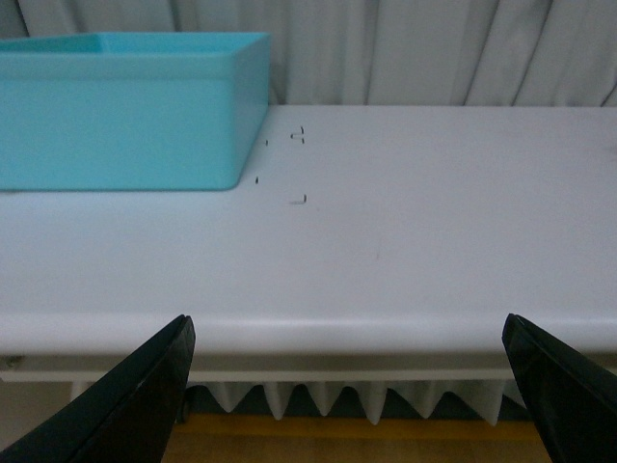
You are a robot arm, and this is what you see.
| estimated depth of the point at (110, 112) | 33 centimetres |
| which farther the point at (280, 278) or the point at (301, 43) | The point at (301, 43) |
| less depth (the point at (224, 35) vs the point at (165, 320)) | The point at (165, 320) |
